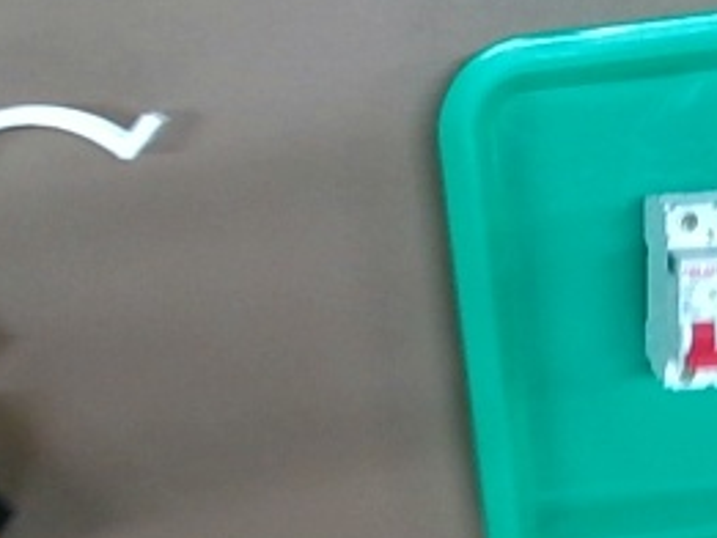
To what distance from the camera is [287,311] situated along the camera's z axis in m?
0.478

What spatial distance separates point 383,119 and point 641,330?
0.147 m

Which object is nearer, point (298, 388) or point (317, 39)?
point (317, 39)

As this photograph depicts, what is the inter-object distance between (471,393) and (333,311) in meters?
0.072

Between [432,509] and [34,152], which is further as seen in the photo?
[432,509]

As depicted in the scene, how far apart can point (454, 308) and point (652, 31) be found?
0.142 metres

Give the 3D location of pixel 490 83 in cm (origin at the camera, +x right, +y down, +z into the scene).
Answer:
(5.2, -7.2, 42.4)

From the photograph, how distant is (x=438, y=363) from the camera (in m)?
0.481

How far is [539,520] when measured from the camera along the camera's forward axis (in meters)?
0.488

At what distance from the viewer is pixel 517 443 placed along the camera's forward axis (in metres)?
0.470

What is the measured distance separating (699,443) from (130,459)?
26.6 centimetres

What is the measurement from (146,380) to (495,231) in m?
0.171

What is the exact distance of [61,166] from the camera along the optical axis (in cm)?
46.8

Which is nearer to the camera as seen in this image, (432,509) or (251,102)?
(251,102)

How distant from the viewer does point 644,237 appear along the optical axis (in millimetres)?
460

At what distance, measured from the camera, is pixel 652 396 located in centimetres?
47.8

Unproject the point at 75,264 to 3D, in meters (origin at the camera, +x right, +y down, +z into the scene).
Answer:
(-0.122, -0.001, 0.477)

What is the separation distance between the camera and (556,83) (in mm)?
444

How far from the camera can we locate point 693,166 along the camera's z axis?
0.453 metres

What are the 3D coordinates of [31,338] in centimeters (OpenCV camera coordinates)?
(-14.4, 3.2, 48.6)

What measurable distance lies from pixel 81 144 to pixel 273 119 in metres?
0.081
